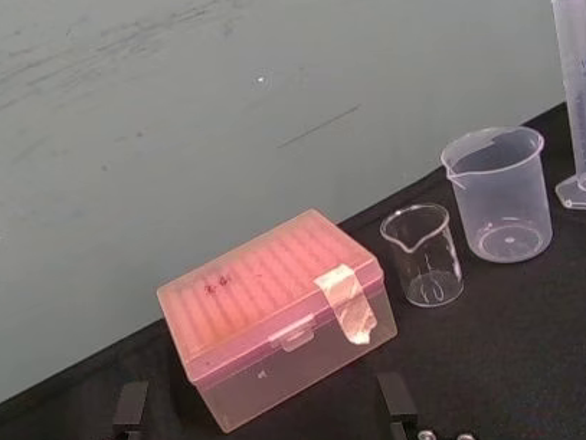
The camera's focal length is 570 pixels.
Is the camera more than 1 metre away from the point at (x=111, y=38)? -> No.
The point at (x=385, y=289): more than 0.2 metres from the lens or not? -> Yes.
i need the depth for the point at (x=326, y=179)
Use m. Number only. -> 0.730
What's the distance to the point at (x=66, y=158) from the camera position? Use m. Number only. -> 0.605
